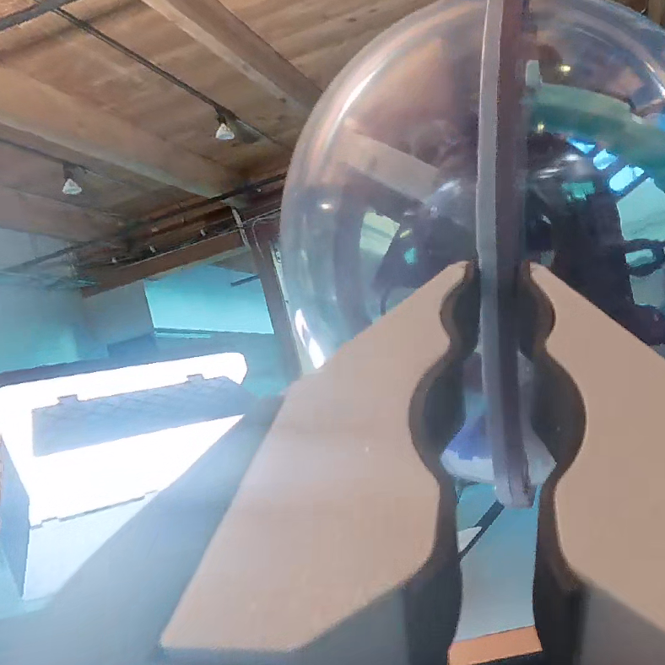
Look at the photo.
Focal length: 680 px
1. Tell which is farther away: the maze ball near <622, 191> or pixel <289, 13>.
pixel <289, 13>
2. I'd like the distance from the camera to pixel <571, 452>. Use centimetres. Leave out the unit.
8.8
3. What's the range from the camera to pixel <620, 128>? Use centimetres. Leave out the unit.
14.2
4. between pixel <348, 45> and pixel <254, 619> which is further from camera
pixel <348, 45>
